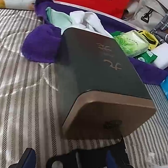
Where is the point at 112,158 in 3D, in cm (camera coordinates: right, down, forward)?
(2.2, 5.3, 9.4)

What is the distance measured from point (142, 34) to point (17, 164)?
44.2 centimetres

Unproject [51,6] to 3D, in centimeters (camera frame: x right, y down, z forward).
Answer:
(-7.3, -19.6, 31.9)

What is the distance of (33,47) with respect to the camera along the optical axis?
0.190 metres

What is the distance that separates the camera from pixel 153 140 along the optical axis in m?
0.183

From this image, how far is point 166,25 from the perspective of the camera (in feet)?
1.493

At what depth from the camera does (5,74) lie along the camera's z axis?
168mm

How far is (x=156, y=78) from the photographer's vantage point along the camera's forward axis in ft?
0.913

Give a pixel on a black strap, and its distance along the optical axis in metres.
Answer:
[73,162], 0.121 metres

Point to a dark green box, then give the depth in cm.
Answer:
(97, 81), 11.4 cm

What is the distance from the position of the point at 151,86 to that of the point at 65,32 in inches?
8.11

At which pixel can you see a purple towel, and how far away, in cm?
[39, 43], 18.9 cm

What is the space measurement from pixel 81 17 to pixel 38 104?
8.47 inches

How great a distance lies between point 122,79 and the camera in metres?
0.129

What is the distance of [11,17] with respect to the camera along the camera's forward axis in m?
0.287

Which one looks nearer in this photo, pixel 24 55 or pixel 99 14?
pixel 24 55

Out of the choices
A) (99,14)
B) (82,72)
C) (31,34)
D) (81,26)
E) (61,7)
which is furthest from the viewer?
(99,14)

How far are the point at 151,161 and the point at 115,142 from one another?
6.2 centimetres

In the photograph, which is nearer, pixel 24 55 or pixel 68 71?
pixel 68 71

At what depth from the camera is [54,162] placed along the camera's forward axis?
0.114m
